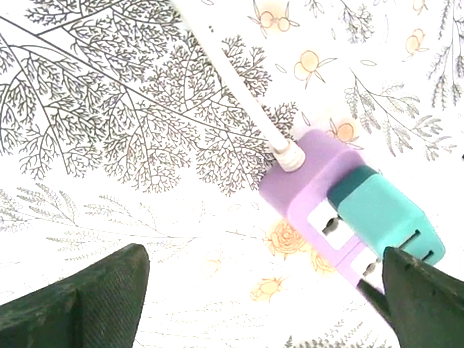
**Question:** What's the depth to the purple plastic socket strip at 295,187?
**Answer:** 19.4cm

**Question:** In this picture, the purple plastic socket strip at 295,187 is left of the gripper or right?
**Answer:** Right

